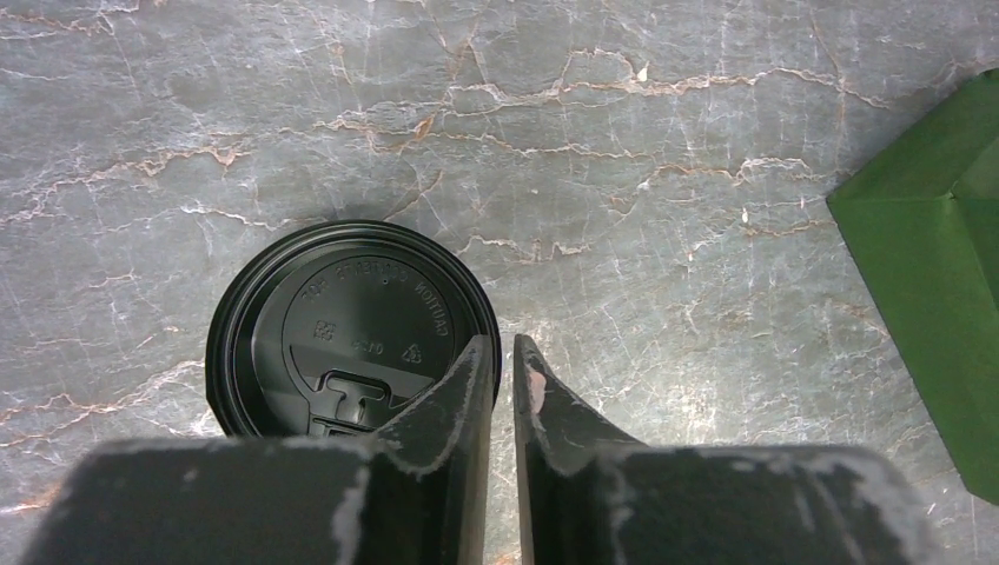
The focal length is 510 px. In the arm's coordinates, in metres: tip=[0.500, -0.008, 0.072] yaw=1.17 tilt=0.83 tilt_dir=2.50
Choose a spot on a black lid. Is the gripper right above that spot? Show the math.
Black lid: pixel (351, 312)
Going straight down, the gripper lands at: (478, 328)
Gap right in the image ≈ -0.043 m
Gap up in the image ≈ 0.008 m
Image right, in the arm's axes = (cos(yaw), sin(yaw)) = (cos(1.17), sin(1.17)) = (0.390, 0.921)
Image up, in the arm's axes = (-sin(yaw), cos(yaw)) = (-0.921, 0.390)
Move = gap right × image right + gap up × image up = -0.043 × (0.390, 0.921) + 0.008 × (-0.921, 0.390) = (-0.024, -0.036) m
Goal = tip + move = (0.500, -0.008) + (-0.024, -0.036) = (0.476, -0.044) m
Distance to move = √((-0.024)² + (-0.036)²) = 0.043 m
Lined up (within 0.02 m)? 0.043 ≥ 0.02, so no
